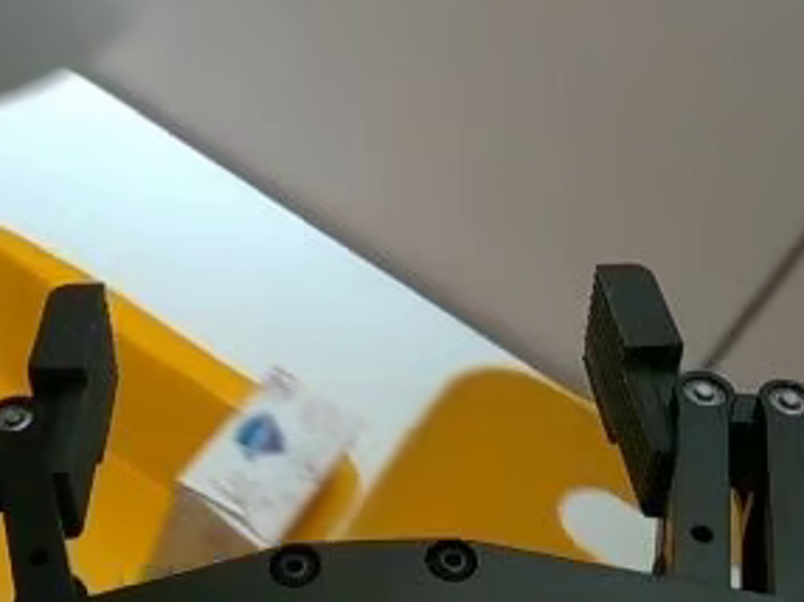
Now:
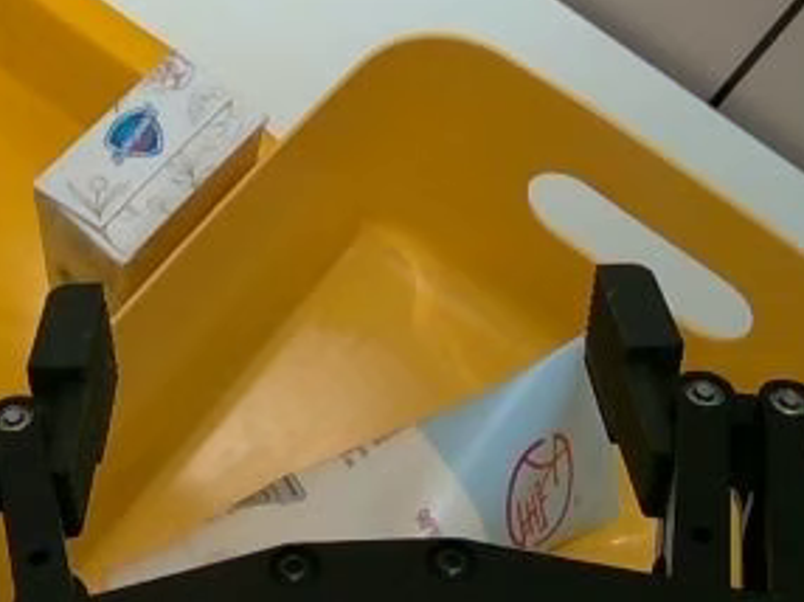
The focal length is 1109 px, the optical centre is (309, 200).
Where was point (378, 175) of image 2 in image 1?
[422, 489]
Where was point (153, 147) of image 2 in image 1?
[278, 447]
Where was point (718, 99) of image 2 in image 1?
hidden
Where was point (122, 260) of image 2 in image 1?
[267, 547]
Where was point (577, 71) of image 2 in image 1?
hidden
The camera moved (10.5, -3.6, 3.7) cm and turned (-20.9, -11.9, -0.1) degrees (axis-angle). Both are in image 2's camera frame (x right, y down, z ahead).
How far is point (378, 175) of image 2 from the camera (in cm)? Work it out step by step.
Same point in image 1: (422, 489)
Lens distortion: small
Without the rotation = (422, 489) rotated by (20.9, 11.9, 0.1) degrees = (659, 80)
Disparity in x = 659 - 378 = 281 px
Pixels from centre = 659 - 309 = 350 px
Depth = (focal length * move right - pixels from centre * move ahead) / disparity = (1109 * 10.5 - 350 * 3.7) / 281 = (11644.5 - 1295) / 281 = 10349.5 / 281 = 36.8 cm
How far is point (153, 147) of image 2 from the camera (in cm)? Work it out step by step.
Same point in image 1: (278, 447)
Lens distortion: small
Without the rotation = (278, 447) rotated by (20.9, 11.9, 0.1) degrees = (512, 37)
Disparity in x = 512 - 153 = 359 px
Pixels from centre = 512 - 309 = 203 px
Depth = (focal length * move right - pixels from centre * move ahead) / disparity = (1109 * 10.5 - 203 * 3.7) / 359 = (11644.5 - 751.1) / 359 = 10893.4 / 359 = 30.3 cm
